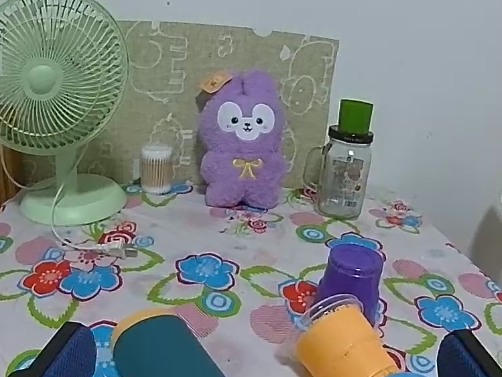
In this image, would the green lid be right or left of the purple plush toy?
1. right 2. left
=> 1
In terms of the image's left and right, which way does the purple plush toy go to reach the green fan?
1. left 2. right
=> 1
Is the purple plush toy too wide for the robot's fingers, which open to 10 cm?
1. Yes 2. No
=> 1
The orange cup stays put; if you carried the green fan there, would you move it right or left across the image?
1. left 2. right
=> 2
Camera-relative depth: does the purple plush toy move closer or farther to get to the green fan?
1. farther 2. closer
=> 2
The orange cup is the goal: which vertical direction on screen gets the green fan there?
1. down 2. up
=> 1
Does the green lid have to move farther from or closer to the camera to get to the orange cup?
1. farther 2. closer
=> 2
